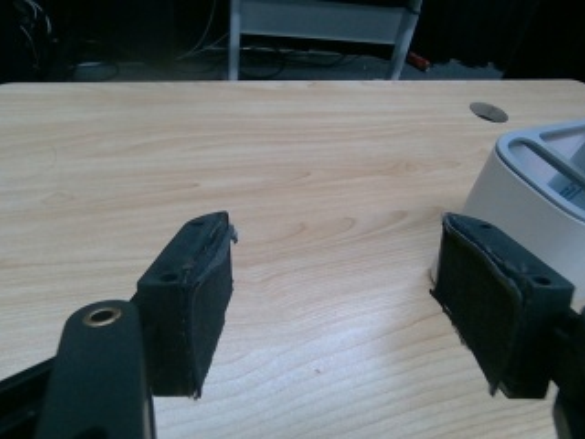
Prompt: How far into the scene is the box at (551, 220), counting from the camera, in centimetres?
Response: 19.2

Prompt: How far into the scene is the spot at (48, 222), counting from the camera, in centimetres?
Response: 27.9

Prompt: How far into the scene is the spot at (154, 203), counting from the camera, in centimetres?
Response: 30.5

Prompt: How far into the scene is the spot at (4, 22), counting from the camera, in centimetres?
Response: 108.1

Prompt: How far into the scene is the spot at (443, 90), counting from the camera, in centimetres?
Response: 52.2

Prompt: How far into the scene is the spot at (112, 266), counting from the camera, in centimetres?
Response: 26.1

